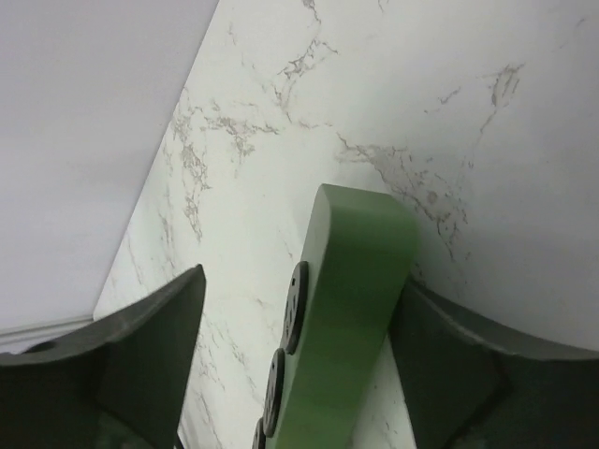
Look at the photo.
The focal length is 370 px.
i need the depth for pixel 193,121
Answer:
32.0 centimeters, roughly.
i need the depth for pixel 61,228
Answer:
49.6 centimeters, roughly.
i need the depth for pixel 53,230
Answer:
49.3 centimeters, roughly.
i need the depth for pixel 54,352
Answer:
6.9 centimeters, roughly.
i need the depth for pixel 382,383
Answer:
16.0 centimeters, roughly.
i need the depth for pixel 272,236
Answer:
22.5 centimeters, roughly.
